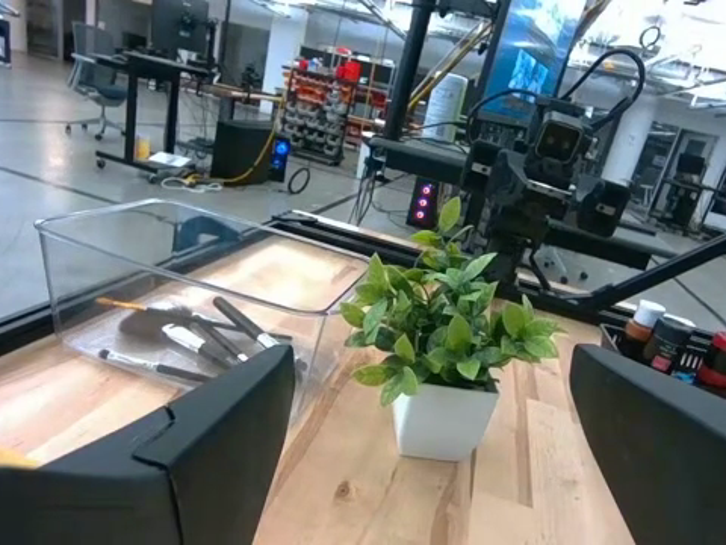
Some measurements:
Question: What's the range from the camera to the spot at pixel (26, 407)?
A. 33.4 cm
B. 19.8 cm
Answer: A

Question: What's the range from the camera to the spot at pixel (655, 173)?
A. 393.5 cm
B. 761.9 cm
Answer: A

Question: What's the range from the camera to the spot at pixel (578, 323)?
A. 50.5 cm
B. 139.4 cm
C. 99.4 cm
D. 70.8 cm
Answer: D

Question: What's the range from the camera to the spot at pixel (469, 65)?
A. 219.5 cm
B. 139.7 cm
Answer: B

